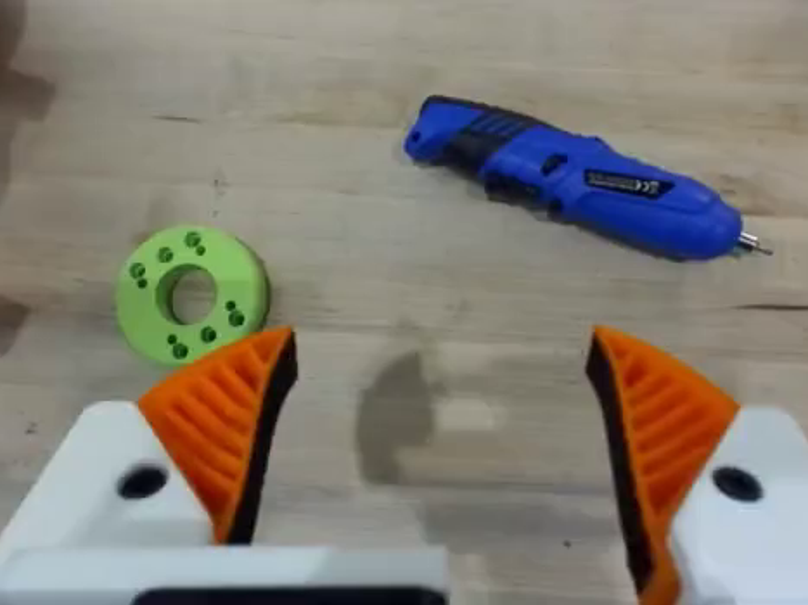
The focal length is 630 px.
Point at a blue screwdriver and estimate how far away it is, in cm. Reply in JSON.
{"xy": [580, 173], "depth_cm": 36.6}
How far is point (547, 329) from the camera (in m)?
0.40
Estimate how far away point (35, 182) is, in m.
0.42
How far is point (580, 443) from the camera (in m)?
0.39
